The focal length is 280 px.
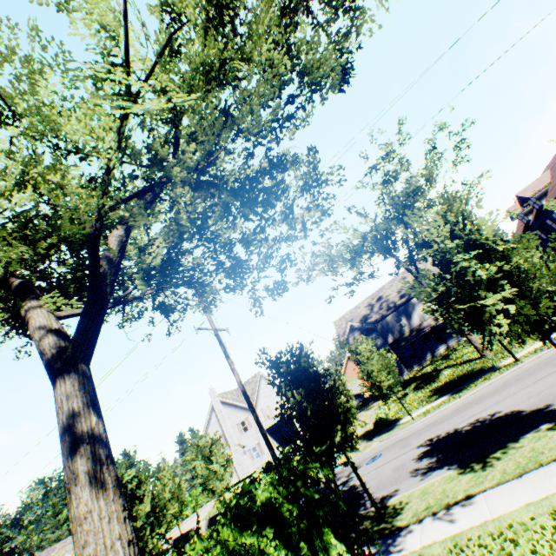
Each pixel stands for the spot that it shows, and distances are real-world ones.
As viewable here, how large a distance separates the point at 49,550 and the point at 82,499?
69514mm

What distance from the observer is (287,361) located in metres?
10.4

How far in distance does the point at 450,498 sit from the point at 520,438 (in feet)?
9.49

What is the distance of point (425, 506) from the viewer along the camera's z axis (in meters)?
7.94

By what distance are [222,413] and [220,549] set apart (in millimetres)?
40130

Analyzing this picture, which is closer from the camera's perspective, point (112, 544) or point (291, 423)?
point (112, 544)

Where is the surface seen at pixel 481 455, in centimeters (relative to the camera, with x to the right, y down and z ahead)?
(638, 556, 870)

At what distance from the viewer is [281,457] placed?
7.63 metres

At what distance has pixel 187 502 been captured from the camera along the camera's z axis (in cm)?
5203

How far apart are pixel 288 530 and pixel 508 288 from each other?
8.11 m

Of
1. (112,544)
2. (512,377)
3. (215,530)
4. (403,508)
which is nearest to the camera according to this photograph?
(112,544)

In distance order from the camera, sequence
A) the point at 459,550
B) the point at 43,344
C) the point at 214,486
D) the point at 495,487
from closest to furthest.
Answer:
the point at 43,344, the point at 459,550, the point at 495,487, the point at 214,486

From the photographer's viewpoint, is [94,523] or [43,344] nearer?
[94,523]

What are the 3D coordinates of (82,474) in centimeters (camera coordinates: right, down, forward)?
(-203, 204, 288)

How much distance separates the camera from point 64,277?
3.80 meters

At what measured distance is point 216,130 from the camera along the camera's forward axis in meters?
4.23

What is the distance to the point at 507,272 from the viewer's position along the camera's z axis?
768cm

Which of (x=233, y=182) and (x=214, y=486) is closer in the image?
(x=233, y=182)

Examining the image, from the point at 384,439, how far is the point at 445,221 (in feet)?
50.4

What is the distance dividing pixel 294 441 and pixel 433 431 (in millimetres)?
8618

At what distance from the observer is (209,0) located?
317 cm

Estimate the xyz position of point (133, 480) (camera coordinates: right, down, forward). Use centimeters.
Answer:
(-796, 1117, 1530)

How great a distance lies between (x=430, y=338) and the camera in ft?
108
